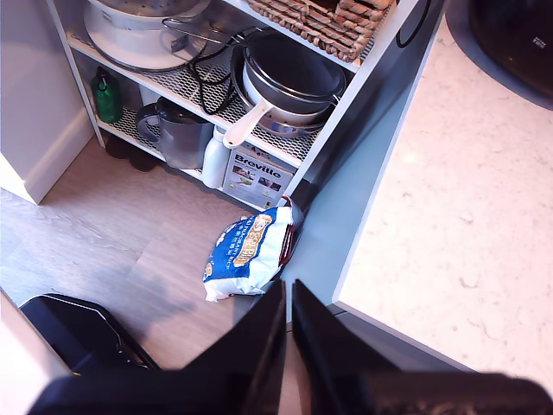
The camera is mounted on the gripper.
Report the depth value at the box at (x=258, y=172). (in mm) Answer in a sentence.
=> In this image, the depth of the box at (x=258, y=172) is roughly 1019 millimeters.
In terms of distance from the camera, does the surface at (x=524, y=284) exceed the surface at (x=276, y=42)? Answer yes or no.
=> no
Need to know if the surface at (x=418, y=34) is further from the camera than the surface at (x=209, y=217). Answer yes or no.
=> no
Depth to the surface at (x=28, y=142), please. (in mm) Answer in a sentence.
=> In camera coordinates, the surface at (x=28, y=142) has a depth of 990 millimeters.
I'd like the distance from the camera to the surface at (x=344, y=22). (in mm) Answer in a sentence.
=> The surface at (x=344, y=22) has a depth from the camera of 523 millimeters.
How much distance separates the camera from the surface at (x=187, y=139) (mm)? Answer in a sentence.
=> From where the picture was taken, the surface at (x=187, y=139) is about 1037 millimeters away.
